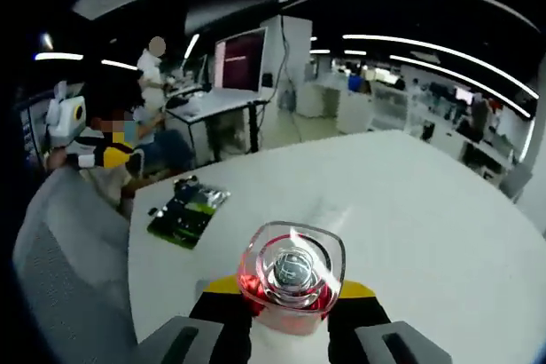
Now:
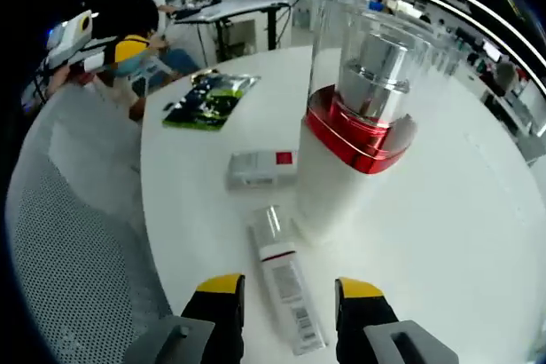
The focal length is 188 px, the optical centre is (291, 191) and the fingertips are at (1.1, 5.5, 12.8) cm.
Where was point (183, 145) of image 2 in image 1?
[162, 256]
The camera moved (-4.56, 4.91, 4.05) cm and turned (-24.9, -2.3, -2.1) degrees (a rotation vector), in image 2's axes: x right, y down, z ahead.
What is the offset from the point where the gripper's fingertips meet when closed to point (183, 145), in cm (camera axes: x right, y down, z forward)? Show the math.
Same point in image 1: (162, 256)
Lens distortion: too large to triangulate
Depth by eye: about 21.7 cm
Right of the camera: about -14.7 cm
Down from the camera: about -6.2 cm
Offset = (right, down, depth) - fingertips = (-14.7, -6.2, 21.7) - (1.1, 5.5, 12.8) = (-15.8, -11.7, 8.9) cm
Between the fingers? no
